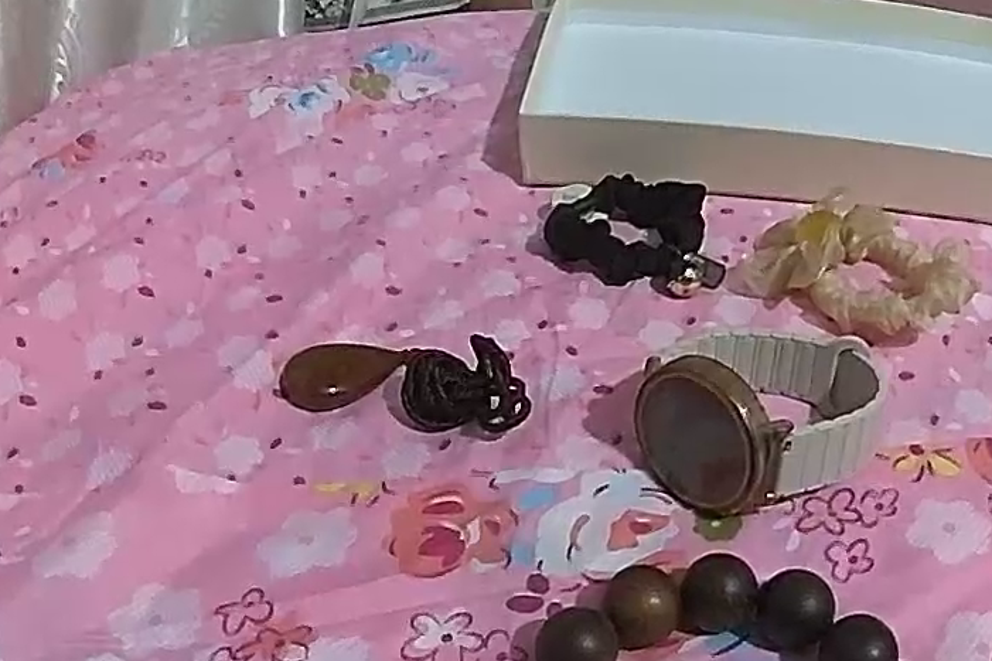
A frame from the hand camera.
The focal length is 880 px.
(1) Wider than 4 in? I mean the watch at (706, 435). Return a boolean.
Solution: False
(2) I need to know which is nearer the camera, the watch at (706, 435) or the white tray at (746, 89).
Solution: watch
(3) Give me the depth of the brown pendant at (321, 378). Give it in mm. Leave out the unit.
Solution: 281
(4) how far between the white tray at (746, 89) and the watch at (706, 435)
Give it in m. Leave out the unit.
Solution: 0.306
